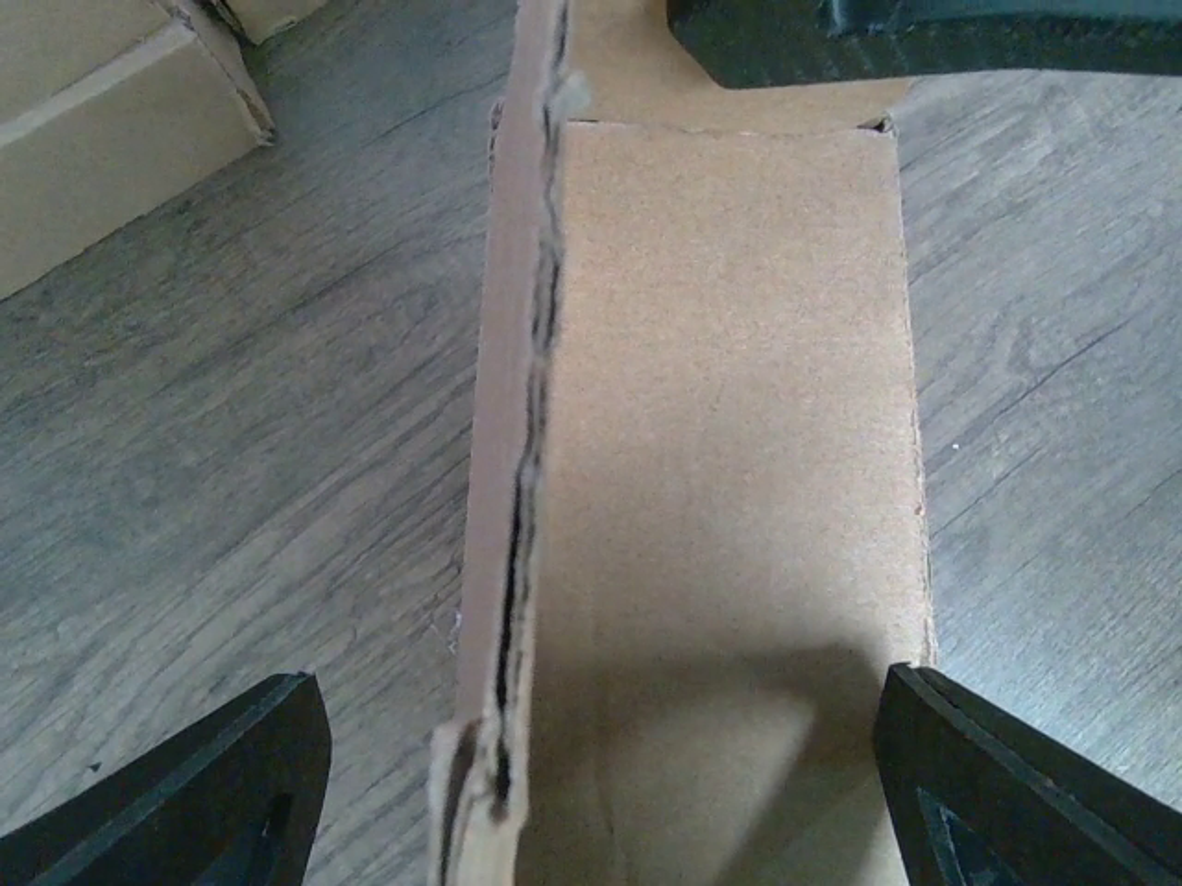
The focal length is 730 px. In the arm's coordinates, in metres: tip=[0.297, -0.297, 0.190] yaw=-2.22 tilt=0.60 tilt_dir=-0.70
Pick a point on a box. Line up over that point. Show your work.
Box: pixel (695, 554)
Where the gripper would land: (603, 712)
Error right in the picture ~ 0.012 m
Error up in the picture ~ 0.020 m
Picture right, in the arm's axes = (cos(yaw), sin(yaw)) = (cos(-2.22), sin(-2.22)) = (-0.605, -0.797)
Picture up, in the arm's axes = (-sin(yaw), cos(yaw)) = (0.797, -0.605)
Move = error right * picture right + error up * picture up = 0.012 * (-0.605, -0.797) + 0.020 * (0.797, -0.605) = (0.009, -0.022) m
Goal = tip + move = (0.297, -0.297) + (0.009, -0.022) = (0.306, -0.319) m
Length of the move = sqrt(0.009**2 + (-0.022)**2) = 0.024 m
Lined up before the move (within 0.02 m)? 0.024 >= 0.02, so no
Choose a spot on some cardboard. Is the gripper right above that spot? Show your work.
Cardboard: pixel (133, 133)
Where the gripper would land: (603, 712)
Error right in the picture ~ -0.162 m
Error up in the picture ~ 0.173 m
Picture right, in the arm's axes = (cos(yaw), sin(yaw)) = (cos(-2.22), sin(-2.22)) = (-0.605, -0.797)
Picture up, in the arm's axes = (-sin(yaw), cos(yaw)) = (0.797, -0.605)
Move = error right * picture right + error up * picture up = -0.162 * (-0.605, -0.797) + 0.173 * (0.797, -0.605) = (0.236, 0.024) m
Goal = tip + move = (0.297, -0.297) + (0.236, 0.024) = (0.533, -0.273) m
Length of the move = sqrt(0.236**2 + 0.024**2) = 0.237 m
Lined up (within 0.02 m)? 0.237 >= 0.02, so no
